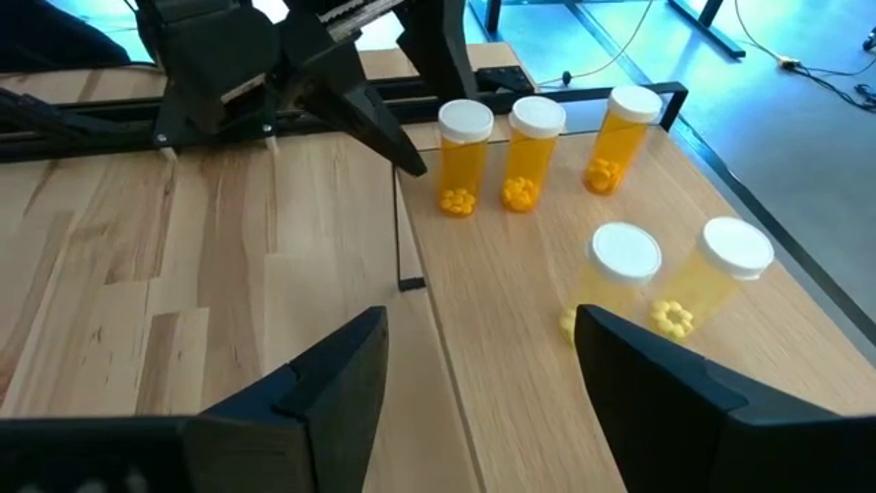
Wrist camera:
Asked to hand over the left-hand one of the two as seen in the picture, which would you give, the white cap at pixel (463, 115) or the yellow-orange medicine bottle at pixel (634, 102)?
=> The white cap.
Were the white cap at pixel (463, 115) swapped with the yellow-orange medicine bottle at pixel (634, 102), would the white cap at pixel (463, 115) move toward the left side of the frame?
=> No.
